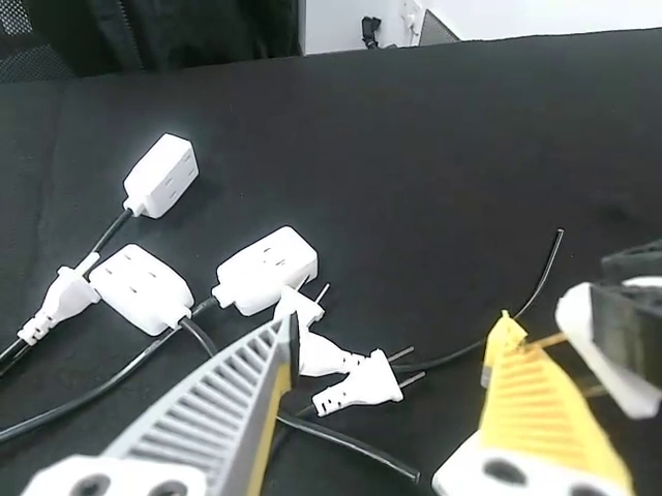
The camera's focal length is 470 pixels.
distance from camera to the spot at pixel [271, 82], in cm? 41.0
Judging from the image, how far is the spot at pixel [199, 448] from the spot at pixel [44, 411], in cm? 17.6
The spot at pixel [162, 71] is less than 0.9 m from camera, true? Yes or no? Yes
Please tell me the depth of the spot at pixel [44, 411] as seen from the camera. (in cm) 21.4
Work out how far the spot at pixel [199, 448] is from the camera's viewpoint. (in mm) 79
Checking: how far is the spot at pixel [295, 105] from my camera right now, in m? 0.388
